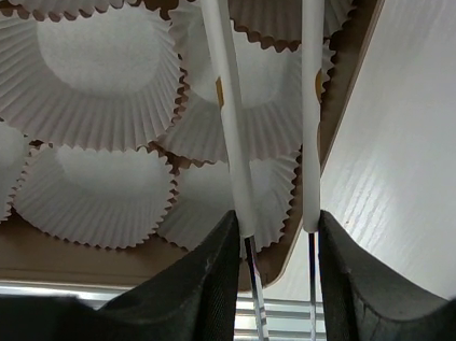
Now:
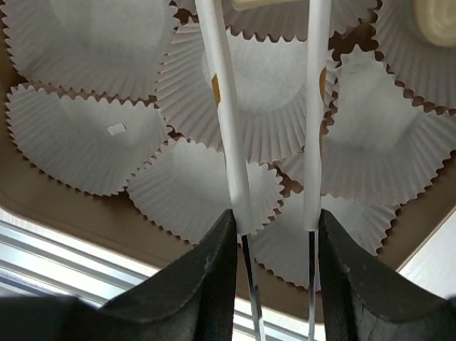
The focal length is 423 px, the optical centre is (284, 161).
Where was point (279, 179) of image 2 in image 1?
[164, 158]
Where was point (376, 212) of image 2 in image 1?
[282, 164]
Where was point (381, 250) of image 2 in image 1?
[294, 200]
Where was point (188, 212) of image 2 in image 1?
[92, 216]
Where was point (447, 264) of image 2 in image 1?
[377, 192]
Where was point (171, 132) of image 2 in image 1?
[31, 142]
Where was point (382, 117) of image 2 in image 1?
[254, 66]
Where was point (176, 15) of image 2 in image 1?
out of view
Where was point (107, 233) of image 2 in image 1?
[6, 263]
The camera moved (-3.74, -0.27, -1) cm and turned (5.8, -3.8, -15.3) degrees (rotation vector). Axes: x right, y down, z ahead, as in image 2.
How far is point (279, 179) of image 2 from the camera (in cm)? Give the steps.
Match in image 1: (164, 158)
Lens distortion: small
Without the rotation = (164, 158) rotated by (-5.8, 3.8, 15.3) degrees = (193, 173)
Disparity in x = 193 − 279 = -86 px
Pixels from centre = 193 − 284 = -91 px
Depth = (focal length × move right − pixels from centre × move ahead) / disparity = (423 × (-3.74) − (-91) × (-1)) / (-86) = (-1582.02 − 91) / (-86) = -1673.02 / (-86) = 19.5 cm
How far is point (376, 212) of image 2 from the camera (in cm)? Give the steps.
Match in image 1: (282, 164)
Lens distortion: small
Without the rotation = (282, 164) rotated by (-5.8, 3.8, 15.3) degrees = (303, 210)
Disparity in x = 303 − 376 = -73 px
Pixels from centre = 303 − 284 = 19 px
Depth = (focal length × move right − pixels from centre × move ahead) / disparity = (423 × (-3.74) − 19 × (-1)) / (-73) = (-1582.02 − (-19)) / (-73) = -1563.02 / (-73) = 21.4 cm
